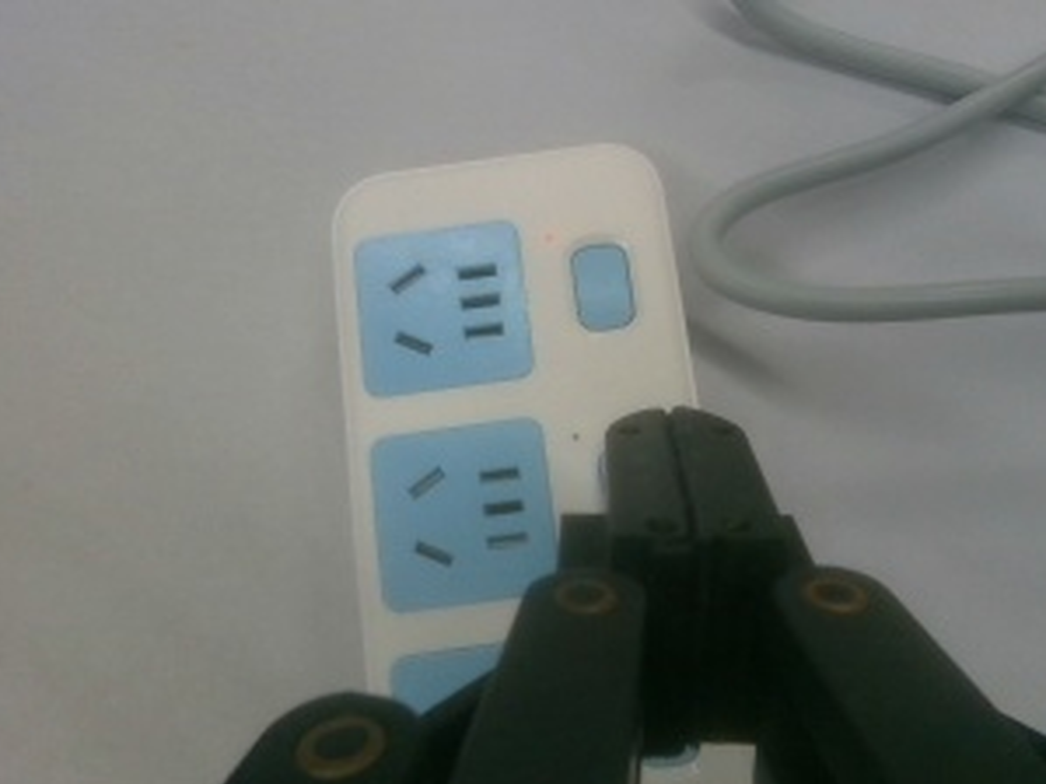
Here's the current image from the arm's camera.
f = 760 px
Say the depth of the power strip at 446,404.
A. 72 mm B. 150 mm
B
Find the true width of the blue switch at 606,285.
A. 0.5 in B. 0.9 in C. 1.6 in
A
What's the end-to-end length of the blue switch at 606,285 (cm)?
1.8 cm
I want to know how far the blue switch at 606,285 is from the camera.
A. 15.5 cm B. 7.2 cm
A
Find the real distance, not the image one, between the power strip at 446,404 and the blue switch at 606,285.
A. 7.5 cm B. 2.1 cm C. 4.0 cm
C
